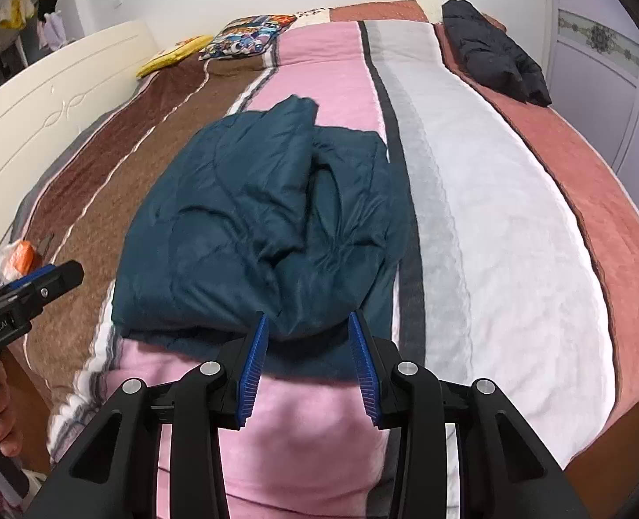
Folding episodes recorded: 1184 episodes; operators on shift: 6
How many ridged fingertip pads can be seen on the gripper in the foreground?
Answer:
There are two ridged fingertip pads.
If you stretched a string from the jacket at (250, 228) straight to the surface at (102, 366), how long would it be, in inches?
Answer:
Approximately 12.0 in.
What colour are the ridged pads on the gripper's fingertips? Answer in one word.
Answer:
Blue
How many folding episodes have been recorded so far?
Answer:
So far, 1184 folding episodes have been recorded.
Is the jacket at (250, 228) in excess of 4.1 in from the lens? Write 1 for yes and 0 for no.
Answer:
1
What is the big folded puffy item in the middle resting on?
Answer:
It is resting on a bed with a striped cover.
